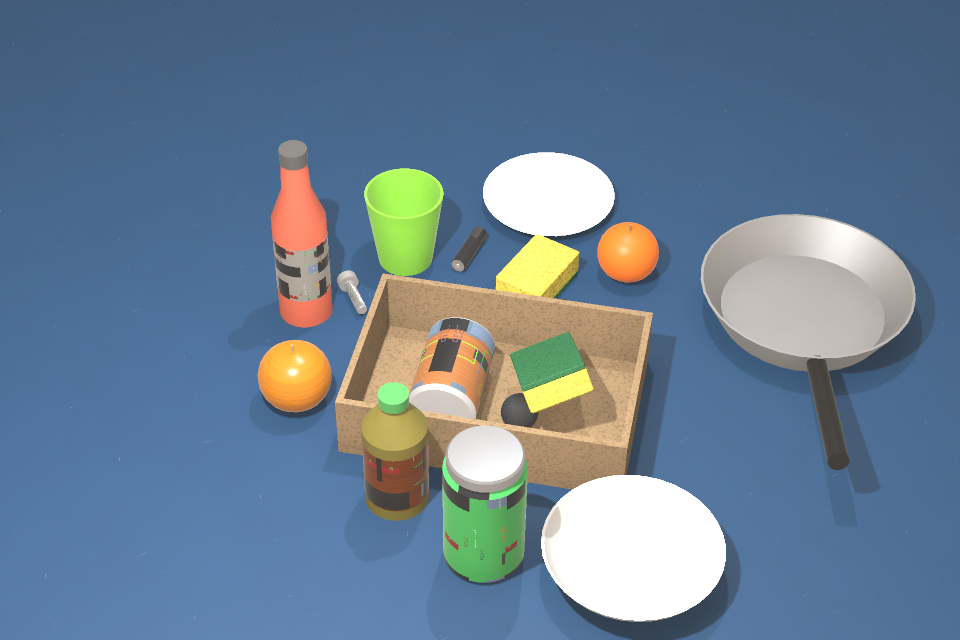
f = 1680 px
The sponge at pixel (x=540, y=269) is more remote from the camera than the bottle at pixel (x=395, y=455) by 0.3 meters.
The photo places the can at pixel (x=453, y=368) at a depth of 1.7 meters.
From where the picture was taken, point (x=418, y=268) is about 2.0 meters away.
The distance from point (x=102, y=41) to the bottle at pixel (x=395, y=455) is 0.9 meters.
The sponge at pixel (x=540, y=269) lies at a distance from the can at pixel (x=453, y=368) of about 0.2 meters.
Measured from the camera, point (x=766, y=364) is 1.9 meters away.
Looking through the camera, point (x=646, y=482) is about 1.7 meters away.
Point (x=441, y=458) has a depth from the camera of 1.7 meters.
